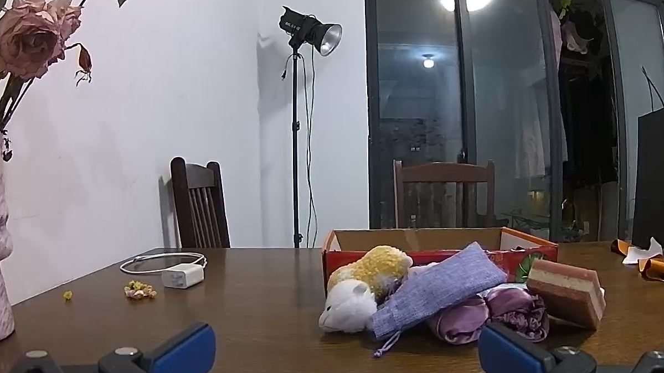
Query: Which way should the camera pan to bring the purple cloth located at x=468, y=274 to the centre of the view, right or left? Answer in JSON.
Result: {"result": "right"}
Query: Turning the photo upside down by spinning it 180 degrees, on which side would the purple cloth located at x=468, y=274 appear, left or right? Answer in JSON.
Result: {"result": "left"}
